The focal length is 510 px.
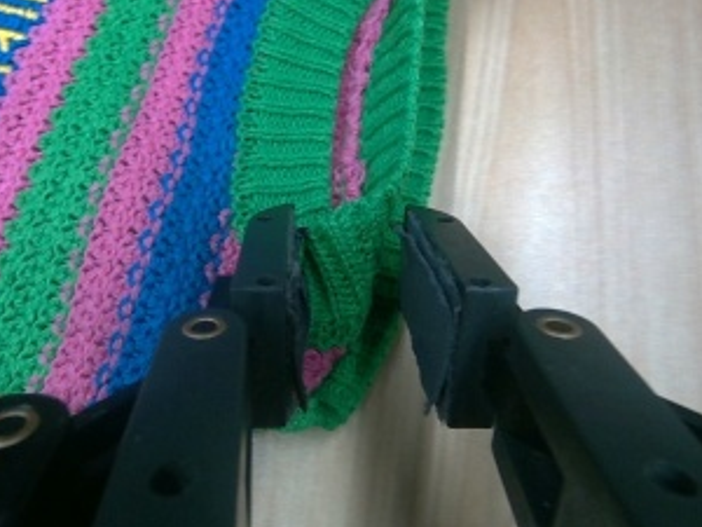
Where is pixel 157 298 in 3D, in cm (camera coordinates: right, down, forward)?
(-3.8, 0.7, 9.8)

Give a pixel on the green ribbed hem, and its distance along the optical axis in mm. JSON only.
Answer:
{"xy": [321, 127], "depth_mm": 111}

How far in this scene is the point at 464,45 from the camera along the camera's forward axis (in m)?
0.13

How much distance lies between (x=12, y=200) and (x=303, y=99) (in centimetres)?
6.4

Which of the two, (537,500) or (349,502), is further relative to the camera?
(349,502)

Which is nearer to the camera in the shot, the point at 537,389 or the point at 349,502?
the point at 537,389

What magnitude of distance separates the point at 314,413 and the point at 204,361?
4.0 cm

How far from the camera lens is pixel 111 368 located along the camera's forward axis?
93 mm

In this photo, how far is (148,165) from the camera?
104 mm

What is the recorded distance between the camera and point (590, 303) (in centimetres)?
11.2

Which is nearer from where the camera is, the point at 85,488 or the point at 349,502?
the point at 85,488

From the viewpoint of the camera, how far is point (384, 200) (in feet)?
0.33

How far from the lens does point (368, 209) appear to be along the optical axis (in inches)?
3.93

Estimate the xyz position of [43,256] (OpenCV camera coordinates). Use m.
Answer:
(-0.061, -0.001, 0.095)

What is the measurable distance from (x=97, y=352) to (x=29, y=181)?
0.126ft

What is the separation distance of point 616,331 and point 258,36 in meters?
0.10

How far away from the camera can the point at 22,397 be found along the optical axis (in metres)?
0.06

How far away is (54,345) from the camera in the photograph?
92 millimetres
